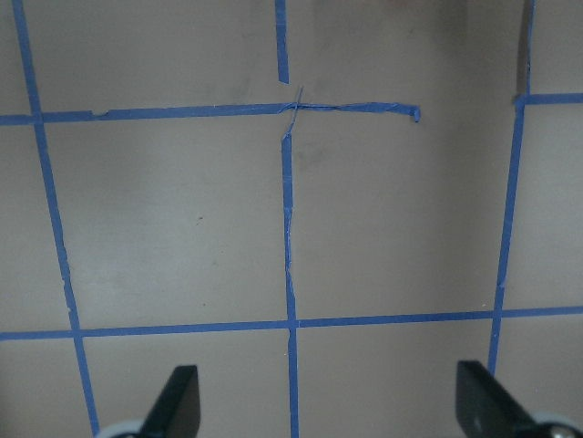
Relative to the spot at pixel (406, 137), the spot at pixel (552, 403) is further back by 9.7 cm.
